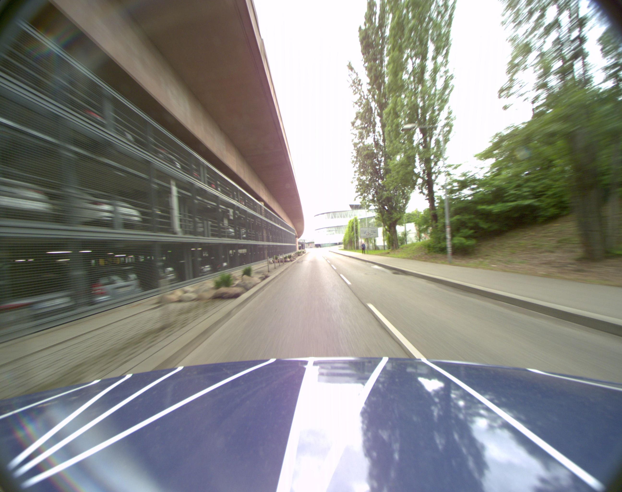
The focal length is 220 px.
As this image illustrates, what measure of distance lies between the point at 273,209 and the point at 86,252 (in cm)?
2922

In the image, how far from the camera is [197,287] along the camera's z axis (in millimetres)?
9466

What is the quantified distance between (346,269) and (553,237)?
10.7 meters

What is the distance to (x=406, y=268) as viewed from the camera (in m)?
12.7

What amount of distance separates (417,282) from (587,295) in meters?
4.53

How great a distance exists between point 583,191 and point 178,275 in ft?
49.5

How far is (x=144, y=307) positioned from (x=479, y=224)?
18.4 metres

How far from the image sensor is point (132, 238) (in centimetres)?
628

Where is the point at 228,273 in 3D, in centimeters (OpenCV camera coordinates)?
(-491, 144, 1279)

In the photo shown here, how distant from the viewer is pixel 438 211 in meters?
17.4

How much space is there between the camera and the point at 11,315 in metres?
4.19

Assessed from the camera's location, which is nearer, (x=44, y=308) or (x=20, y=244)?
(x=20, y=244)

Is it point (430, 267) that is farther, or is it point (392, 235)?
point (392, 235)

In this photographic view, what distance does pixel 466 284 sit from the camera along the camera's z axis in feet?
24.8

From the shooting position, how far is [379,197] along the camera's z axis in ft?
83.6

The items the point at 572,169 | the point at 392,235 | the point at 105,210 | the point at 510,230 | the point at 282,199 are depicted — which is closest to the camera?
the point at 105,210

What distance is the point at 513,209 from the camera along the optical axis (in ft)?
43.1

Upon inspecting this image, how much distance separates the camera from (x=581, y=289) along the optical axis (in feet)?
20.4

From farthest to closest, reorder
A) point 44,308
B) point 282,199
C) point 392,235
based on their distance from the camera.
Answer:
1. point 282,199
2. point 392,235
3. point 44,308

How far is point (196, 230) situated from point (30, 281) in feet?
20.2

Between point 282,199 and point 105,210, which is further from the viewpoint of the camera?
point 282,199

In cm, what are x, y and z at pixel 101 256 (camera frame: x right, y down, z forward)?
(-516, 19, 536)

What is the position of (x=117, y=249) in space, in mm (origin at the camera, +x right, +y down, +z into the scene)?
(-5279, 44, 5917)
